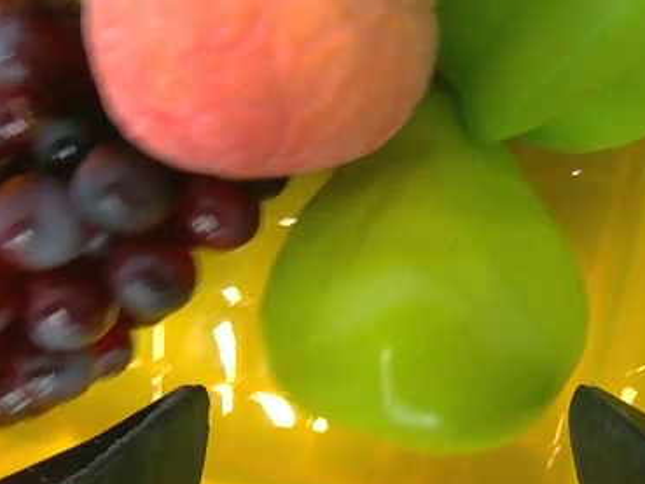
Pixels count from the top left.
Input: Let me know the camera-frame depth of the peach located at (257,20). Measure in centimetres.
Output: Approximately 11.4 cm
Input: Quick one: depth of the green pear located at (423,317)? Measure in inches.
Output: Approximately 5.1 in
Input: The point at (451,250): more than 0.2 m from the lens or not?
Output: No
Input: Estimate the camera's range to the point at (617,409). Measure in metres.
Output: Approximately 0.116 m
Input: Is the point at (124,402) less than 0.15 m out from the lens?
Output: No
